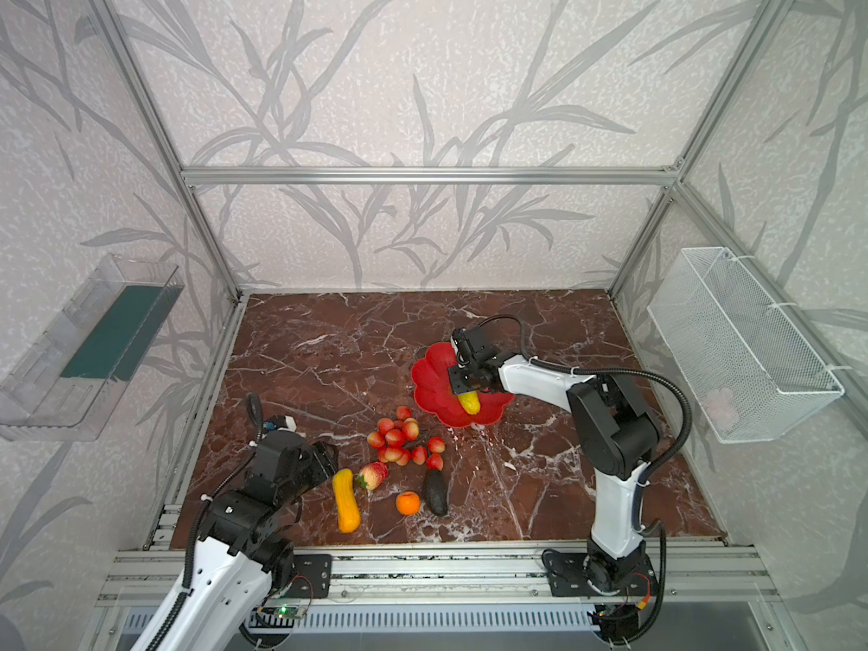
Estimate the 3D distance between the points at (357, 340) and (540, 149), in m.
0.671
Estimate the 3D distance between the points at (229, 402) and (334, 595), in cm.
50.7
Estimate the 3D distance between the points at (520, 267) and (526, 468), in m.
0.604
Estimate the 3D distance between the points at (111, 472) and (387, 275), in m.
0.820
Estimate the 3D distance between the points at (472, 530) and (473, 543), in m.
0.022
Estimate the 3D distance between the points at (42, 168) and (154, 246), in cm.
28.5
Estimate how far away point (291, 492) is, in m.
0.634
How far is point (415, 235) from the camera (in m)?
1.132
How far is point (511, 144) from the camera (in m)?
0.935
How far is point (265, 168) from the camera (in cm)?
95.9
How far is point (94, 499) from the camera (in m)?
0.731
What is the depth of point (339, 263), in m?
1.202
